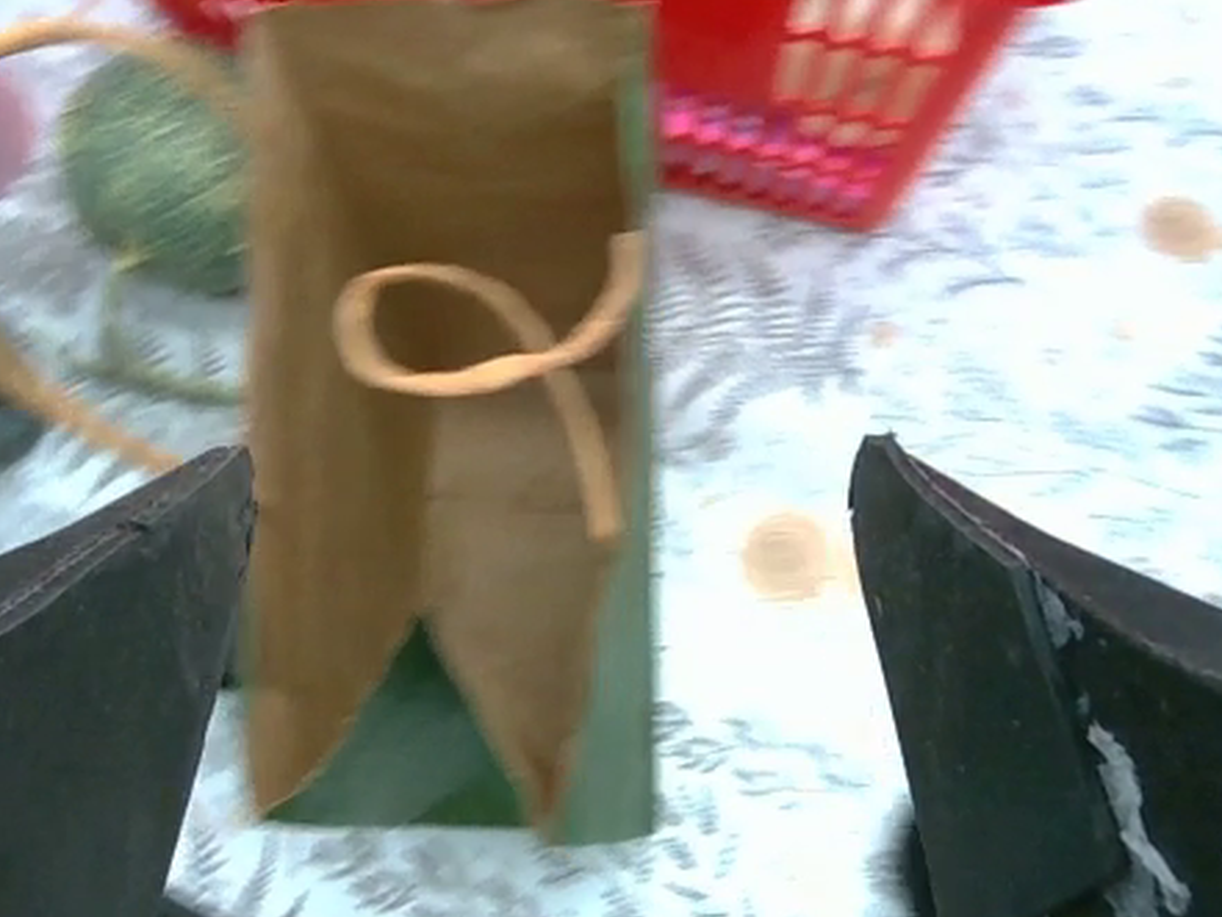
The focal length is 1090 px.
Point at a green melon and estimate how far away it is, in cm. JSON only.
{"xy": [151, 156], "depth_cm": 46.8}
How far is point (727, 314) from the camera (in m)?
0.543
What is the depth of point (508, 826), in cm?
45.4
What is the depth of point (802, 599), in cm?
48.4
